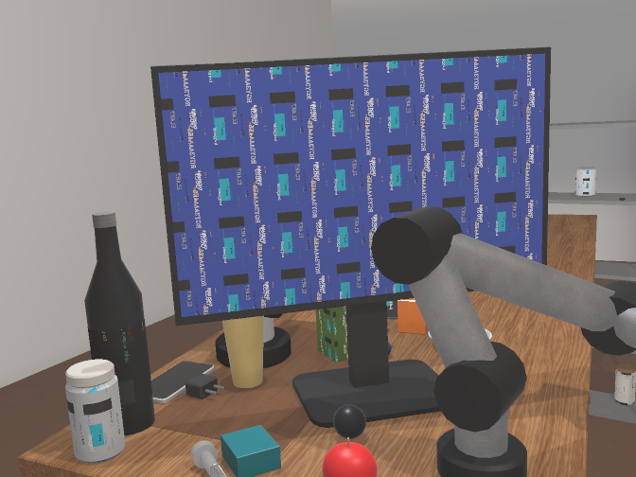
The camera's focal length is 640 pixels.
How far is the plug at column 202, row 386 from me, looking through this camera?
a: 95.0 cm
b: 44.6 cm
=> a
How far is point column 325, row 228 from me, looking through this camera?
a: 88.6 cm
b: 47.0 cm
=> a
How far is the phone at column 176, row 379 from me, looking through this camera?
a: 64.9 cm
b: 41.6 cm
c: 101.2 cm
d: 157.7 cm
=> c
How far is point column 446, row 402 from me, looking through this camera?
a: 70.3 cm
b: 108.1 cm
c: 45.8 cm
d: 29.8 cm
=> a
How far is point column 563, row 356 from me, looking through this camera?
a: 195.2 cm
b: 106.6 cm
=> b
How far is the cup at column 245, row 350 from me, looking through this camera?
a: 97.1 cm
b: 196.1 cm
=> a
